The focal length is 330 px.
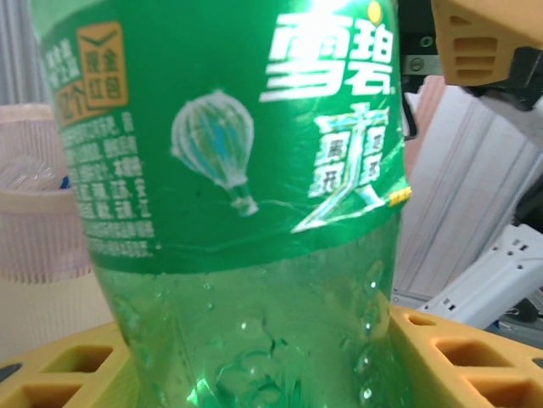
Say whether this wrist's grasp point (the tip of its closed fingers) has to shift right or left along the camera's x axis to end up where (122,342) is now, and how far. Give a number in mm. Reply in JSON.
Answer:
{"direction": "left", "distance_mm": 32}

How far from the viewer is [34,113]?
0.461 m

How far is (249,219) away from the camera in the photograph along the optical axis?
0.046 meters

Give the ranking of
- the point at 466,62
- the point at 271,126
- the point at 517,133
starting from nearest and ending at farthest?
the point at 271,126, the point at 466,62, the point at 517,133

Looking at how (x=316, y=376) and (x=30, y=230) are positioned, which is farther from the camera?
(x=30, y=230)

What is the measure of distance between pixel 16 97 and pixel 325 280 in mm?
836

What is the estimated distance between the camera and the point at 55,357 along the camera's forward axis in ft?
0.221

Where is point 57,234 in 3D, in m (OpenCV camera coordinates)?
(-0.189, 0.029, 0.294)

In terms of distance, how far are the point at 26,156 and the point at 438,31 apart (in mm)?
546

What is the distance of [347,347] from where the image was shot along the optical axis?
0.179ft

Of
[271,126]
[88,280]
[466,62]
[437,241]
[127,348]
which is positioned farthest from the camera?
[437,241]

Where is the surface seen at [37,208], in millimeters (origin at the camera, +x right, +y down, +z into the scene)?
(-192, 6, 272)

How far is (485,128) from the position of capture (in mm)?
603

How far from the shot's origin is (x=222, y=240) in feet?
0.150

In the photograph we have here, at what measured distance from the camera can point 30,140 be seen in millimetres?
467

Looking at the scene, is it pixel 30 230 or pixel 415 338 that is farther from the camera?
pixel 30 230

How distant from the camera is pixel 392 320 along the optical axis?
7.9 cm

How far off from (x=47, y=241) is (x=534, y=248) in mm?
496

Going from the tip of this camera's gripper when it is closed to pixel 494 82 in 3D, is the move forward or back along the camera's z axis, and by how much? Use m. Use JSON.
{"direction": "forward", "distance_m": 0.023}

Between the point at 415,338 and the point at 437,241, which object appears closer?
the point at 415,338

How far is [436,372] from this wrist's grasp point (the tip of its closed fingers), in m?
0.045

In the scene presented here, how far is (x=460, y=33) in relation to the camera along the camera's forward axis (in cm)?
9.5

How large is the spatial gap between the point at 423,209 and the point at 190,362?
71.5cm

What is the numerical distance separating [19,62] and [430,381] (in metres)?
0.830

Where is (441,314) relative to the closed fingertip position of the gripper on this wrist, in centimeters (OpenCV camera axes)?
(20.9, 10.1, 30.3)

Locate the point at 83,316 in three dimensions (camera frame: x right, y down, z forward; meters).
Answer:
(-0.205, 0.127, 0.364)

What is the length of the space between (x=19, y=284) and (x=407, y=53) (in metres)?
0.370
